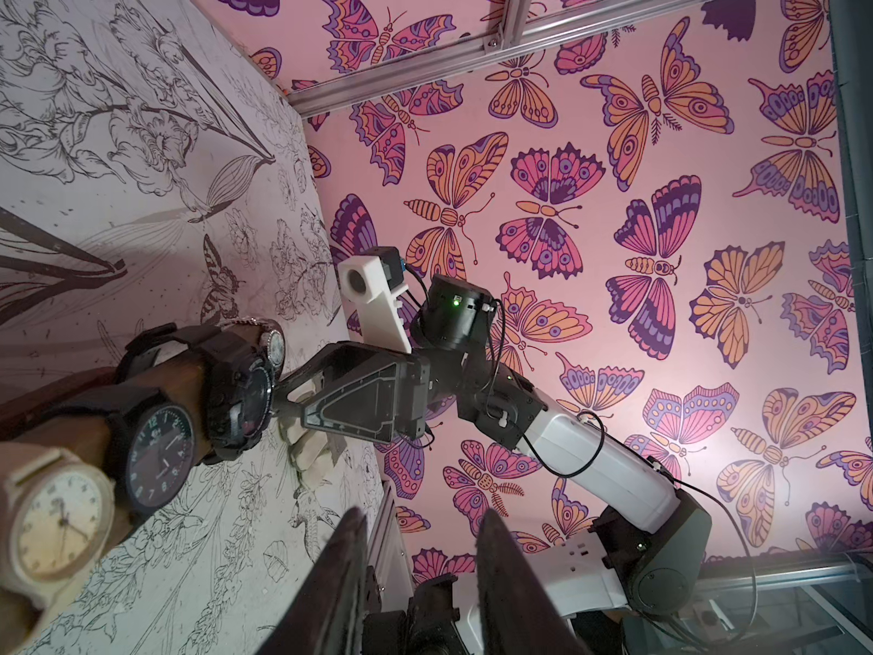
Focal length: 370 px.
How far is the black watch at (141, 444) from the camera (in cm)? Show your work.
Real span ≈ 5.2 cm
Edge pixels: (98, 387), (178, 492)
Span in pixels = √((178 - 98)² + (492 - 387)²) = 132 px
Depth = focal length · real span / span in pixels = 370 · 5.2 / 132 = 14.6 cm
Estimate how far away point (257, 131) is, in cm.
49.6
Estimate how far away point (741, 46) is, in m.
0.63
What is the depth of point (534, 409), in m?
0.38
